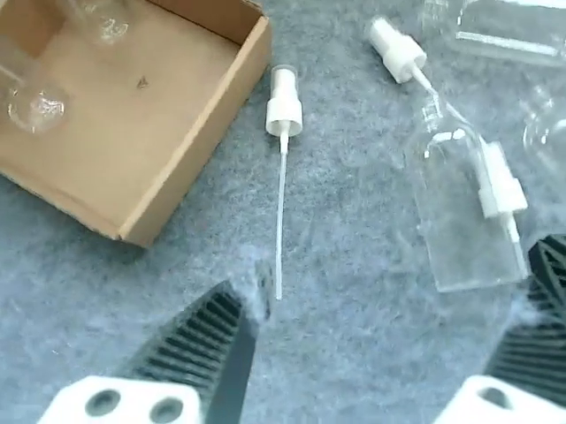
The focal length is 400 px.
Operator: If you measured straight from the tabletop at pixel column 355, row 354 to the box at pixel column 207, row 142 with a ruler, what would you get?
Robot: Roughly 0.150 m in a straight line.
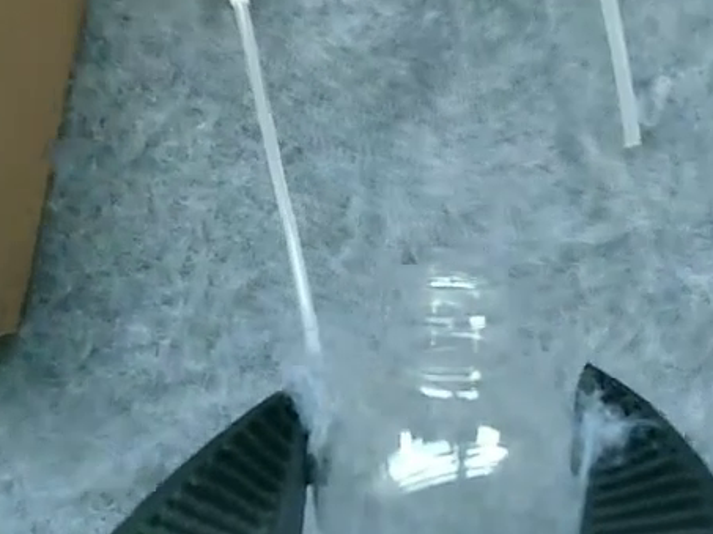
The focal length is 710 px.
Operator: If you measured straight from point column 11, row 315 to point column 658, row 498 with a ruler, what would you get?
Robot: Roughly 0.156 m in a straight line.
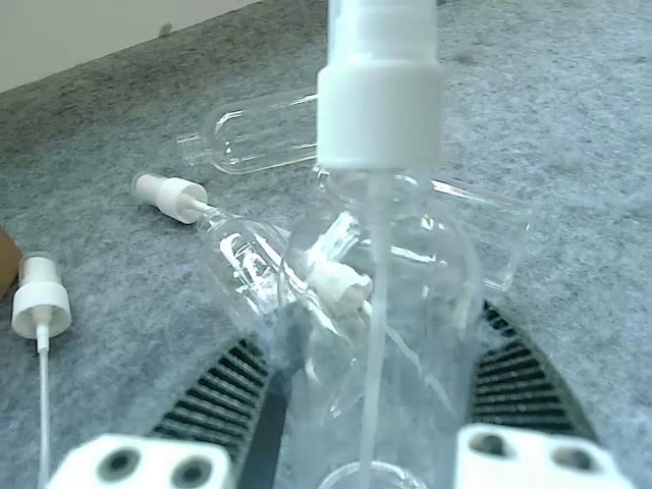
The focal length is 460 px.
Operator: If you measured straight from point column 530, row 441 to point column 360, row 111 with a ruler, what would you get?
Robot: Roughly 0.066 m in a straight line.
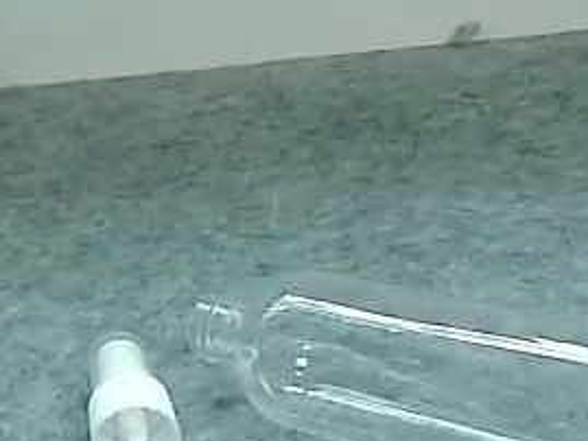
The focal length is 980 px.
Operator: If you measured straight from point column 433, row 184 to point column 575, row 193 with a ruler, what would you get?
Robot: Roughly 0.047 m in a straight line.
